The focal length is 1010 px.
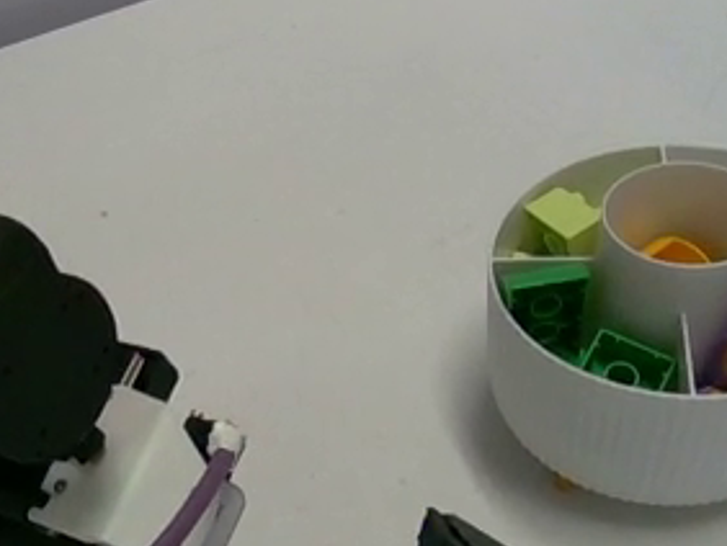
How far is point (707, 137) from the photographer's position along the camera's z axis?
2.116 ft

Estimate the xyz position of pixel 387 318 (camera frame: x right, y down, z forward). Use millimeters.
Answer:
(12, 25, 559)

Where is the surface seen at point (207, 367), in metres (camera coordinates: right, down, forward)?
(-0.084, 0.051, 0.544)

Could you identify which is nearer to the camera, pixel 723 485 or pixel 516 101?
pixel 723 485

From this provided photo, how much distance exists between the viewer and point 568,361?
445 mm

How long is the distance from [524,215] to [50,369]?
259 mm

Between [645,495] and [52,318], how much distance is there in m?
0.270

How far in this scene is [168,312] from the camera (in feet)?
1.890

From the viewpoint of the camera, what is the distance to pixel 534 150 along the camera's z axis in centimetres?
65.1

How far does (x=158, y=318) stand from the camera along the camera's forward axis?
1.882ft

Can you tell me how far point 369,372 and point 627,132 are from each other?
236 mm

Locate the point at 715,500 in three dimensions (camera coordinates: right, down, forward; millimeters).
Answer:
(145, 96, 438)

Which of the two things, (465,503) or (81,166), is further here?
(81,166)

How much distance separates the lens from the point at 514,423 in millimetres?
459

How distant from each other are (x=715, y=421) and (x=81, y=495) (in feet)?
0.766

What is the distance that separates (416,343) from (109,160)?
271 mm

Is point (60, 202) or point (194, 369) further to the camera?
point (60, 202)

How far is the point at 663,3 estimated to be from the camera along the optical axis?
29.56 inches

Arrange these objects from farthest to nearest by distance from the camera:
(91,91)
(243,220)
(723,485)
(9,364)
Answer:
(91,91), (243,220), (723,485), (9,364)

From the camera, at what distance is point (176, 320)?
571 millimetres

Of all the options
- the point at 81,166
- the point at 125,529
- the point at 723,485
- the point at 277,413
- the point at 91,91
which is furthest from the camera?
the point at 91,91

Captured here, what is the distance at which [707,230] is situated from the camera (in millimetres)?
452

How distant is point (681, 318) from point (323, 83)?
1.236 ft
